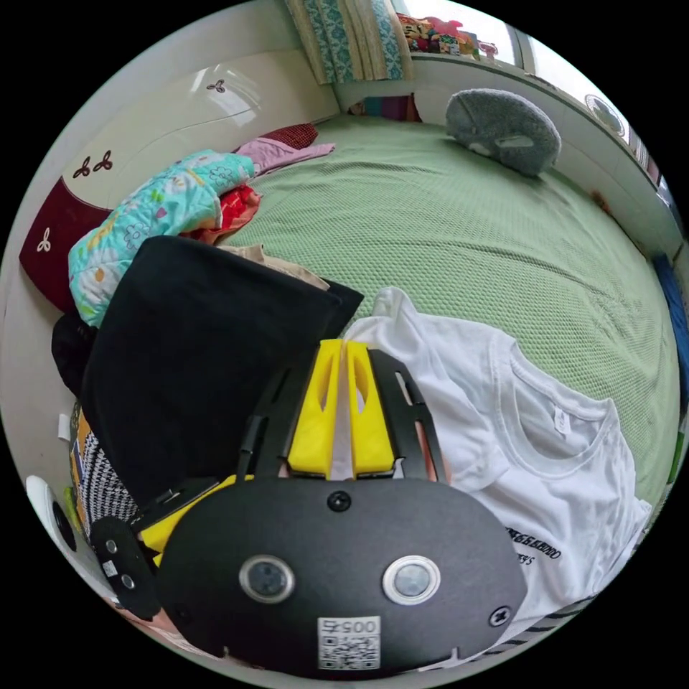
From the viewpoint of this photo, pixel [505, 327] is two hundred millimetres away.
Between pixel [180, 438] and pixel [474, 359], the more distant from the lens is pixel [474, 359].
Taking depth into account, pixel [474, 359] and pixel [461, 476] are one hundred nineteen millimetres apart.
From the camera's viewpoint, the closer of pixel [171, 283] and pixel [317, 246] is pixel [171, 283].
The Euclidean distance from pixel [505, 327] to pixel [171, 283] measures three hundred seventy-four millimetres.
Seen from the camera, pixel [442, 380] lies at a depth of one hundred eighty-two millimetres.
